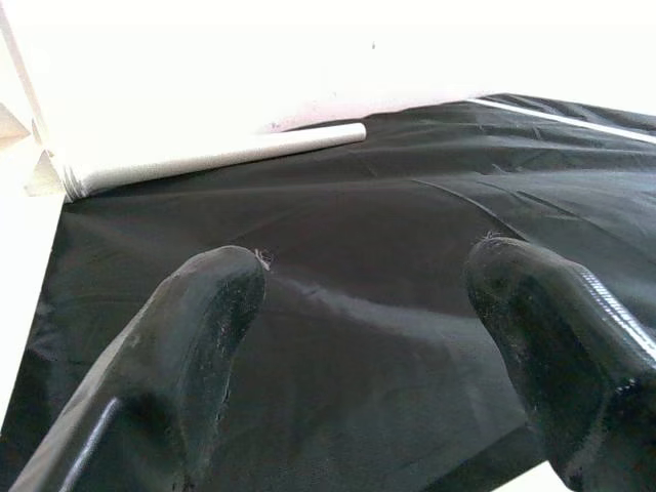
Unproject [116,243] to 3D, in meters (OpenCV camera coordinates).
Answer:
(-0.184, -0.002, 0.358)

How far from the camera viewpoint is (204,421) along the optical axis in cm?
6.7

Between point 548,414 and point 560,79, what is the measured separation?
41.04 inches

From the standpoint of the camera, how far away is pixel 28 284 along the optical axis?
1.002 feet

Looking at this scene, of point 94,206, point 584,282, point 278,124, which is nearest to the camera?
point 584,282

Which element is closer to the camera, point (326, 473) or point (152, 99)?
point (326, 473)

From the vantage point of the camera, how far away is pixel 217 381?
0.241ft

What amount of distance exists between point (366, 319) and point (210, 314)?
0.666 feet

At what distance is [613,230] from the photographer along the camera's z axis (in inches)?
13.89

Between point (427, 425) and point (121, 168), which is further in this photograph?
point (121, 168)

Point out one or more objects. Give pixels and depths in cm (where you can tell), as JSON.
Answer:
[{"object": "white rod", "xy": [224, 154], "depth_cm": 53.8}, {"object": "cloth", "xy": [410, 235]}]

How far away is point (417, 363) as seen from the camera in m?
0.233

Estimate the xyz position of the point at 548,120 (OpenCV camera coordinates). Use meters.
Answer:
(0.399, -0.231, 0.769)

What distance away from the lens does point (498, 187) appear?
434 mm

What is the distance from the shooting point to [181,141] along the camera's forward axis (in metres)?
0.573

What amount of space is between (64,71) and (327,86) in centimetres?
37.0

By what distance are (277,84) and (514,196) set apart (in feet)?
1.316

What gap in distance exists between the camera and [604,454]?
6.1 cm
